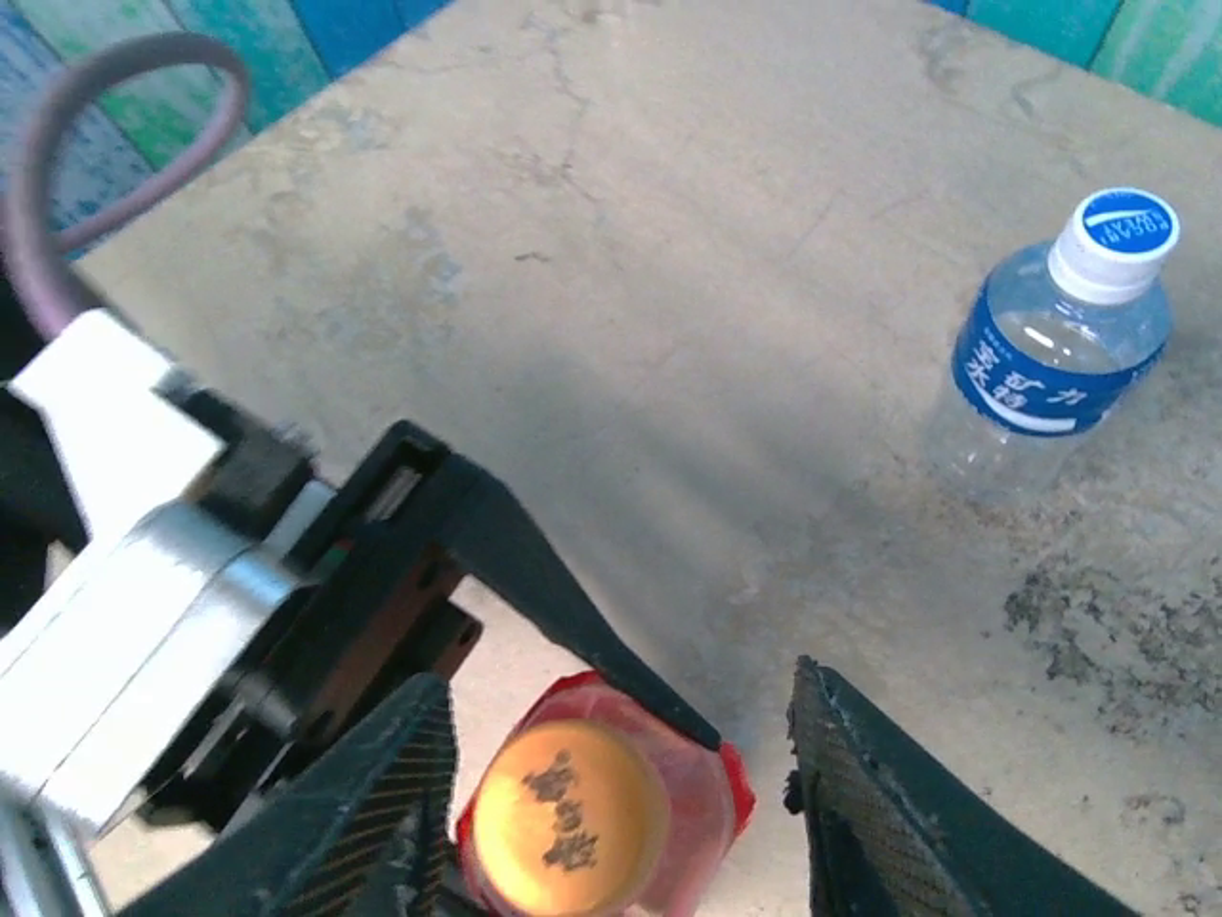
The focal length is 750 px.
> From one position equally far from both, which of the bottle at pixel (x=1066, y=325) or the white cap at pixel (x=1110, y=253) would only fit entirely in the frame at a wider zoom?
The bottle.
> If the camera can't move and both are equally far away, which of the bottle at pixel (x=1066, y=325) or the white cap at pixel (x=1110, y=253) would need a more telephoto setting to fill the picture?
The white cap.
